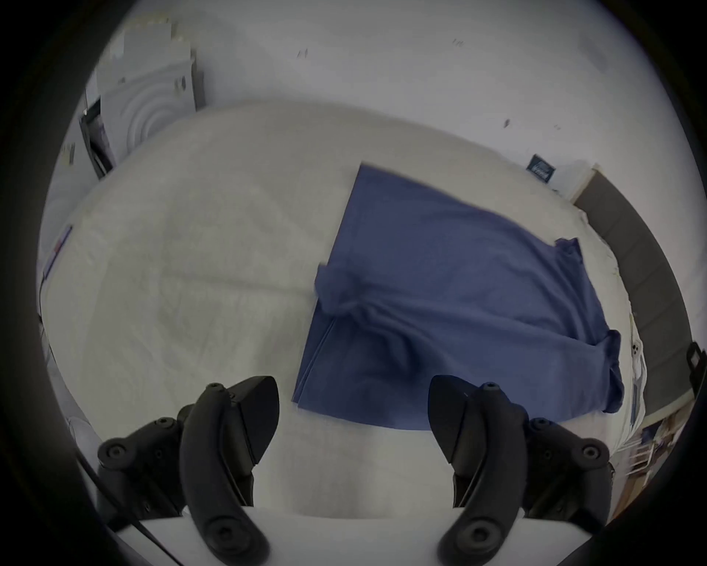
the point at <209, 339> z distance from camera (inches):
6
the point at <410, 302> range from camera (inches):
8
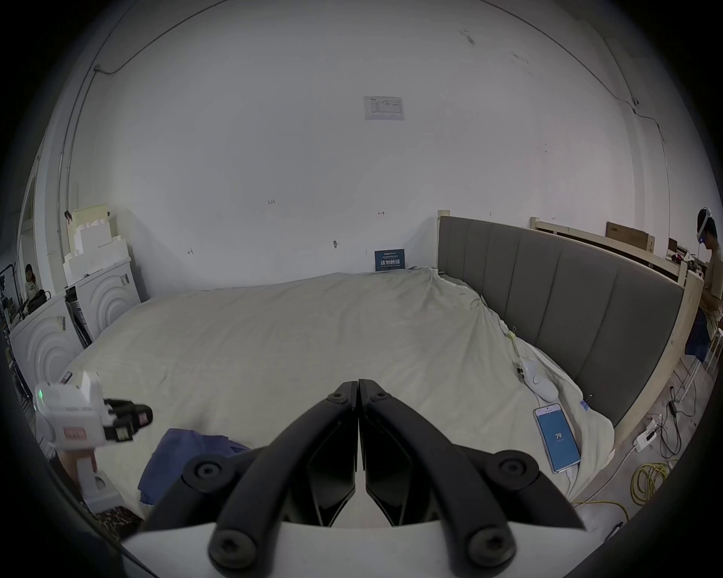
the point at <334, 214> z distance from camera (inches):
45
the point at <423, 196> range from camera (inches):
45
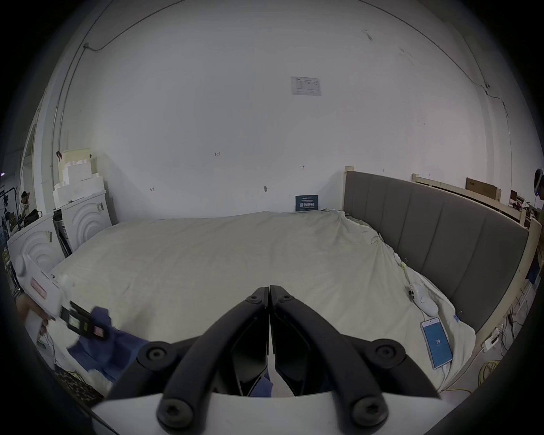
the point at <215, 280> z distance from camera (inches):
20
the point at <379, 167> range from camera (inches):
45
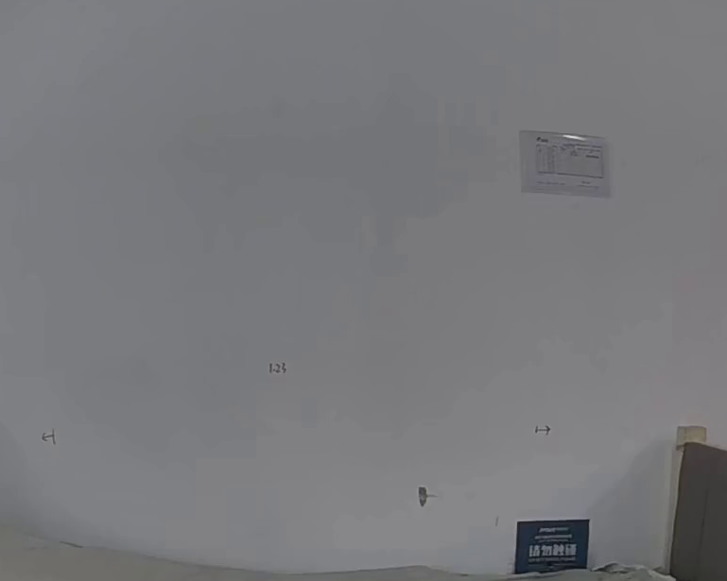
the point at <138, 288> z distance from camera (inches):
51
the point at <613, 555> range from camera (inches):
43
